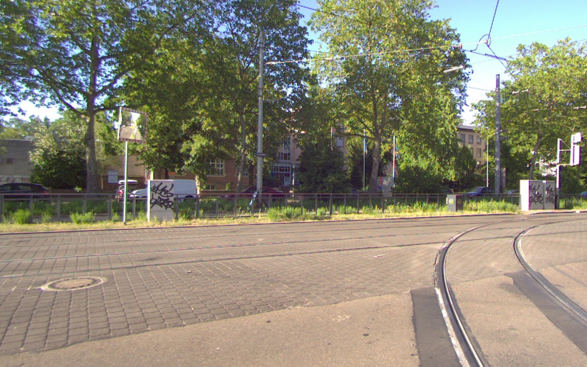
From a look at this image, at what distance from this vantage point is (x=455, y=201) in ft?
62.6

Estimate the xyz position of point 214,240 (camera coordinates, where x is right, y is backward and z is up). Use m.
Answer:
(-1.71, -8.72, -1.21)

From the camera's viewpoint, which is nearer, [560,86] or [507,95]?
[560,86]

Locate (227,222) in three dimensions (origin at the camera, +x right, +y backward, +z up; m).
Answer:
(-2.03, -12.30, -1.16)

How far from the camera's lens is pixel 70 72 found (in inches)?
984

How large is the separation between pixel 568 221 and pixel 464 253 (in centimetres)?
927

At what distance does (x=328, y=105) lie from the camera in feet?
101

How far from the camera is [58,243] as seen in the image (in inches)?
315

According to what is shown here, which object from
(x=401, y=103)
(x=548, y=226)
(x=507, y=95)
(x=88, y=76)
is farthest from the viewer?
(x=507, y=95)

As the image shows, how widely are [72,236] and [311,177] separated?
1932cm

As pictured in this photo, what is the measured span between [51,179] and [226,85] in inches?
835

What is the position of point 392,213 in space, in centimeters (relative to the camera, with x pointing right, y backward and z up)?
(408, -1621, -117)

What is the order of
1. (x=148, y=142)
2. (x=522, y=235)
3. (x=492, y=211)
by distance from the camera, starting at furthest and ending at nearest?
(x=148, y=142) > (x=492, y=211) > (x=522, y=235)

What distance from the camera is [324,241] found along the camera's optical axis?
28.9 feet

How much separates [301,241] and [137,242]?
11.4 feet

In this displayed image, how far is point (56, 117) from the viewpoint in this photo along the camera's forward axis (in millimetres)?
39603

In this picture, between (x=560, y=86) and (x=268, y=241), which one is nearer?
(x=268, y=241)

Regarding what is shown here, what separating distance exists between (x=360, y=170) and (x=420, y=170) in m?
37.1

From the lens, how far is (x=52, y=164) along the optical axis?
3560 centimetres

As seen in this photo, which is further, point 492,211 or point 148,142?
point 148,142

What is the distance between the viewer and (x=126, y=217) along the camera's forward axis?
12691mm

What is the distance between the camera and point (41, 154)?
35.2m

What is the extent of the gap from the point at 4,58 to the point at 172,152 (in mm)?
28765
